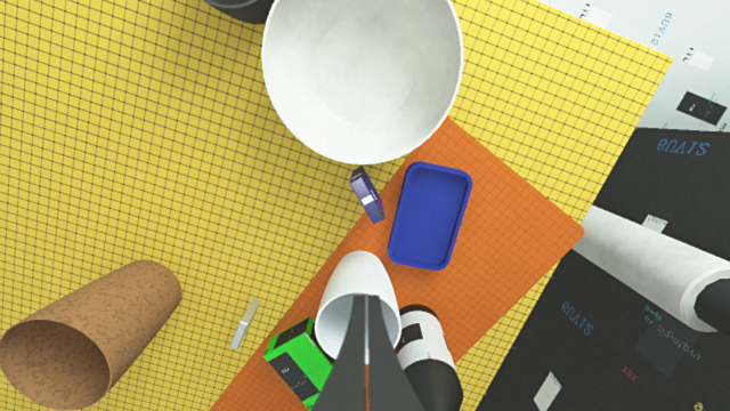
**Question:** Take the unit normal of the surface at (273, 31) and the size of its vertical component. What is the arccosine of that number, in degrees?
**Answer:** 83 degrees

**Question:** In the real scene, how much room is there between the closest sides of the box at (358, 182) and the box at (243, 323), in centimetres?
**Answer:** 18.8 centimetres

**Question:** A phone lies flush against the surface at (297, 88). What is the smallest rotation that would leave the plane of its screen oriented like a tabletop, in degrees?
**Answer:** 48 degrees

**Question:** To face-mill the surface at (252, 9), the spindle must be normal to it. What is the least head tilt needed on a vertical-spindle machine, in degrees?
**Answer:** 90 degrees

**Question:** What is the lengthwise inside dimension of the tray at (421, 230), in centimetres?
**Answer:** 11.2 centimetres

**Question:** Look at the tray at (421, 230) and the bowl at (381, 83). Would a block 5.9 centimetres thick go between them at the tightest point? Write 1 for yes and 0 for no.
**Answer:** 0

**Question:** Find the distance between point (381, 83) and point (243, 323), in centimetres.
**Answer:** 30.2 centimetres

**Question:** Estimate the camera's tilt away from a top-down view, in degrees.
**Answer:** 16 degrees

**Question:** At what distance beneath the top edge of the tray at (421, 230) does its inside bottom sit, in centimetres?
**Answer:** 0.8 centimetres

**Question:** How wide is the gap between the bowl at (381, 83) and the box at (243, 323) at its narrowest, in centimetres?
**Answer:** 21.2 centimetres

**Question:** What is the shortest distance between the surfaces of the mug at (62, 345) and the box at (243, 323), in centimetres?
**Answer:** 7.9 centimetres

